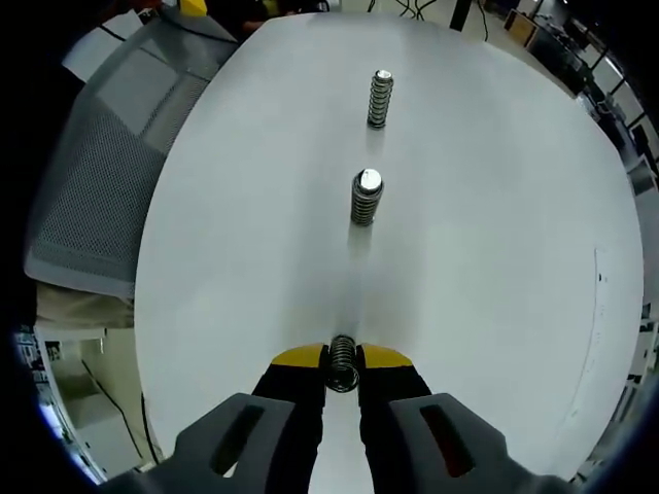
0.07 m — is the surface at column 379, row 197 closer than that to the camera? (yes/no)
No.

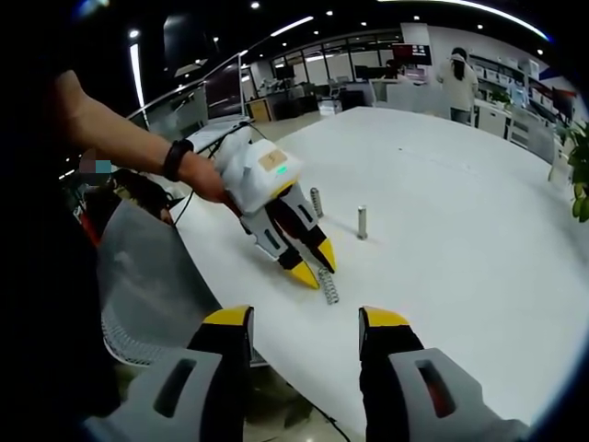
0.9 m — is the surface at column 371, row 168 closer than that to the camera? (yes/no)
Yes.

